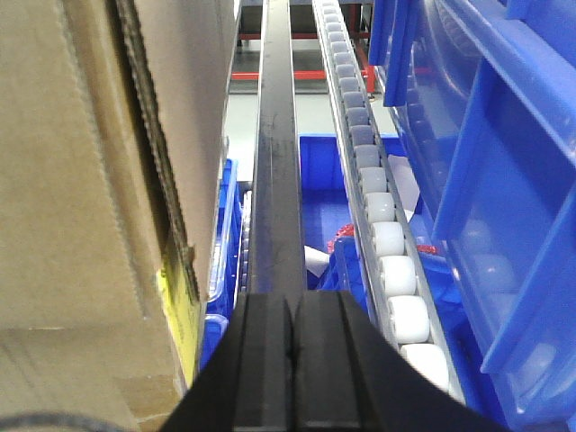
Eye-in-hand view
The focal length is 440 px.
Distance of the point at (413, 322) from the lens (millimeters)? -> 301 mm.
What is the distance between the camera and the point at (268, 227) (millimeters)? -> 325 mm.
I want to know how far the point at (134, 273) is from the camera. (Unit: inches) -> 6.0 in.
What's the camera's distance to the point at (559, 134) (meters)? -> 0.154 m.
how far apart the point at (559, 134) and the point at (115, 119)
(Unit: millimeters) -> 142 mm.
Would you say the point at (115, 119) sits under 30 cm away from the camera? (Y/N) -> Y.
